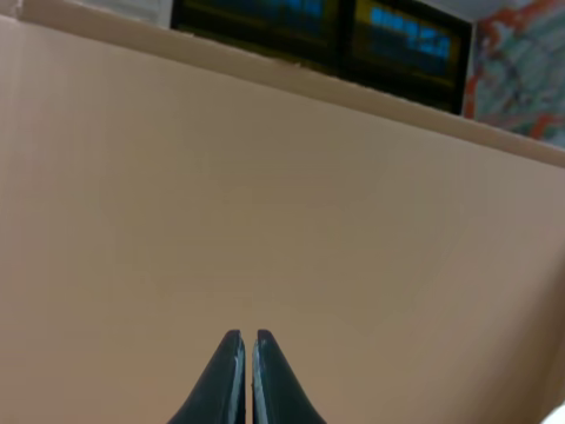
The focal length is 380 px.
What is the distance between the camera and the surface at (297, 106) in m?
The depth is 0.50 meters.
Range to the surface at (221, 280) in m?
Looks like 0.50 meters.
What is the distance between the camera and the surface at (234, 225) in m?
Around 0.50 meters.
Estimate the camera's range to the surface at (154, 224). Report lengths in m.
I'd say 0.45 meters.
Distance from the surface at (234, 225) to the surface at (221, 280) in m?
My estimate is 0.08 meters.
What's the z-distance of the surface at (299, 79) from the camera in m?
I'd estimate 0.49 meters.
Please report the distance between the lens and the surface at (34, 151). Report lengths in m.
0.38 meters from the camera.
